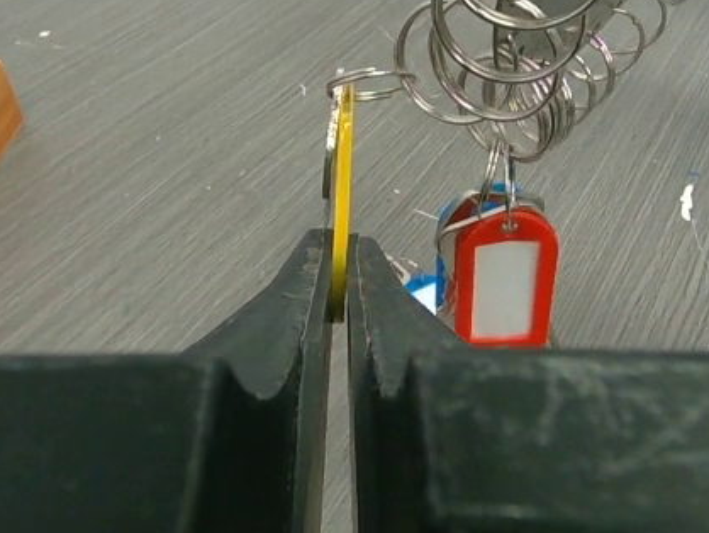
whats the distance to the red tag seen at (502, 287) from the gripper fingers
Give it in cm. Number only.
3.8
